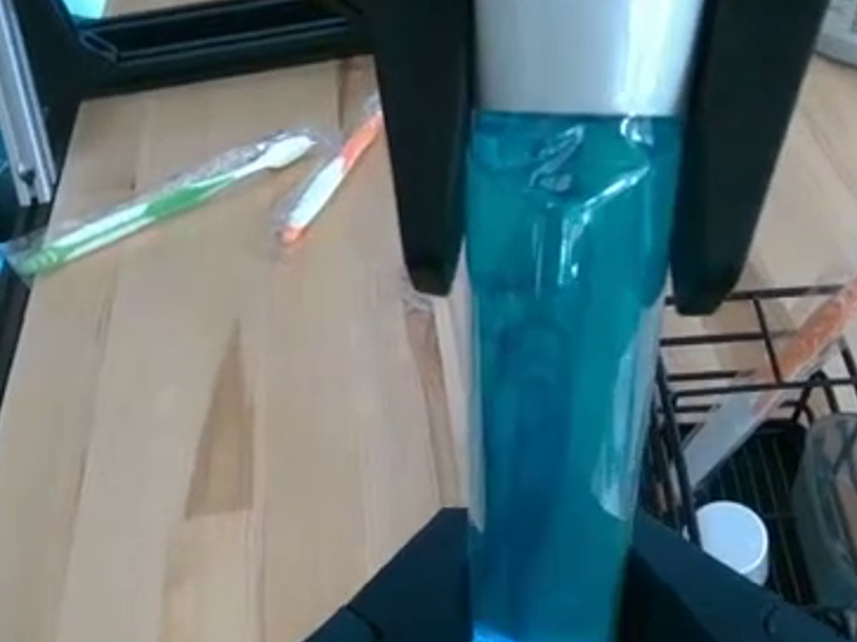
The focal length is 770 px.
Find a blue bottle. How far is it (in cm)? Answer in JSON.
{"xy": [570, 175], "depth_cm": 6.7}
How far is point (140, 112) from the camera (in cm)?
52.5
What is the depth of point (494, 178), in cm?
6.9
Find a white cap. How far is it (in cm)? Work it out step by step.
Position in the image: (586, 38)
Edge pixels: (478, 48), (692, 48)
Apparent size = 692 − 478 = 214 px
Physical size ≈ 1.9 cm
Depth = focal length × physical size ÷ apparent size = 770 × 1.9 ÷ 214 = 6.8 cm
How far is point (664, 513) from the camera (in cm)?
24.5
